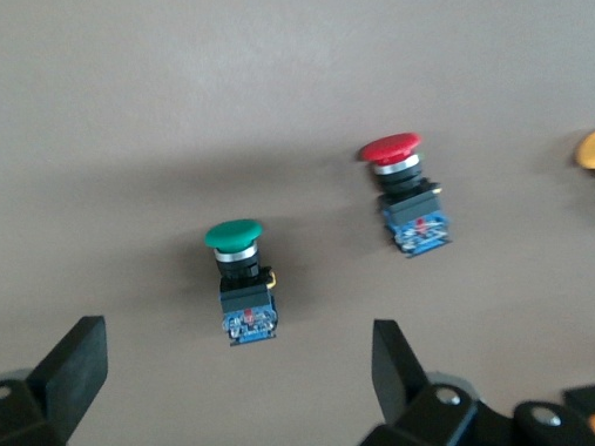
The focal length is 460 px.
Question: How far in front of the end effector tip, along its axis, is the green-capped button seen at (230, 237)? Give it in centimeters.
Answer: 14 centimetres

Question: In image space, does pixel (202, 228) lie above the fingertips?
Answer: yes

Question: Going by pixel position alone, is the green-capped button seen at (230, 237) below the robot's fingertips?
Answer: no

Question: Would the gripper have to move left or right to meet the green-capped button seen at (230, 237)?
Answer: left

